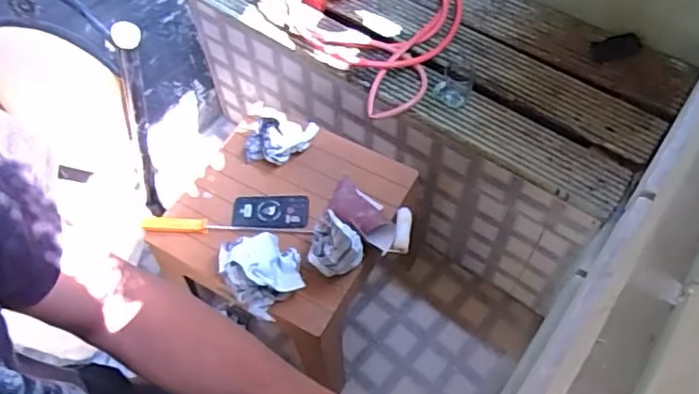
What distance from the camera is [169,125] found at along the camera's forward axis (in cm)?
177.6

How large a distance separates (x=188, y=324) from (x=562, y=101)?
3.686 ft

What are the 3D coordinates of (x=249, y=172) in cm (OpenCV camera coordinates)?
(-23.1, -5.8, 132.2)

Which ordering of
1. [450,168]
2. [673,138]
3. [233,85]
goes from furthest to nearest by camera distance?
1. [233,85]
2. [450,168]
3. [673,138]

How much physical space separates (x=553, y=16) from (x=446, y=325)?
0.863 meters

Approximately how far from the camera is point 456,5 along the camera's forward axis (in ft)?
4.785

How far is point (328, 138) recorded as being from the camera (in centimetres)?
137.2

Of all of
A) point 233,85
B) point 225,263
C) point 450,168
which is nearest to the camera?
point 225,263

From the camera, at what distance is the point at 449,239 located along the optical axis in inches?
63.19

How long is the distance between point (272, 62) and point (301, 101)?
5.04 inches

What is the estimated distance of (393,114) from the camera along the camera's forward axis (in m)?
1.325

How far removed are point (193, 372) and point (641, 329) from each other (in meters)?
0.367

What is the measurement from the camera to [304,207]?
1.269m

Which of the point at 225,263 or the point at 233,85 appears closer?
the point at 225,263

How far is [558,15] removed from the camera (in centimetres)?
143.8

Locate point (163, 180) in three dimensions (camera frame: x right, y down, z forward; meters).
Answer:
(-0.591, -0.052, 1.819)

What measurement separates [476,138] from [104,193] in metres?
0.810

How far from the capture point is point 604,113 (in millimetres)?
1308

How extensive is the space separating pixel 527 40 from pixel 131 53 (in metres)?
0.951

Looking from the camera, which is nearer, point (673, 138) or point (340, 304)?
point (673, 138)

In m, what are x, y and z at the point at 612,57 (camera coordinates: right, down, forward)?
(0.622, -0.330, 1.353)

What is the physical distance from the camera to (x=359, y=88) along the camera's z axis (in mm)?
1359

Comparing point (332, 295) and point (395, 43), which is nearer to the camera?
point (332, 295)
